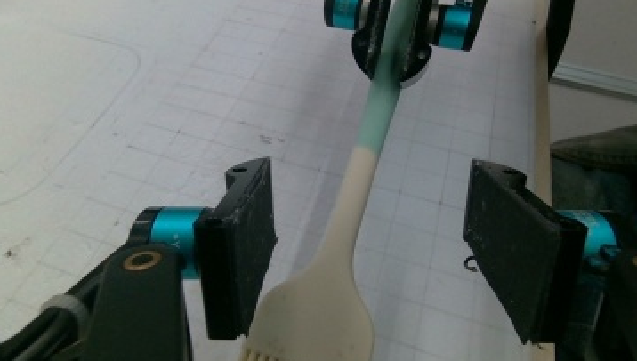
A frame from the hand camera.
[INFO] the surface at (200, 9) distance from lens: 31.9 cm
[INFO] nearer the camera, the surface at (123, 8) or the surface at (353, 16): the surface at (353, 16)
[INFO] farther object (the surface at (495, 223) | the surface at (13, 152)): the surface at (13, 152)
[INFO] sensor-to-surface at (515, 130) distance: 24.3 cm
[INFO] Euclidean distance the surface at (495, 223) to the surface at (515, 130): 17.8 cm
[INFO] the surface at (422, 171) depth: 22.7 cm
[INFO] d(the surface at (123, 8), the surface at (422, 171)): 27.9 cm
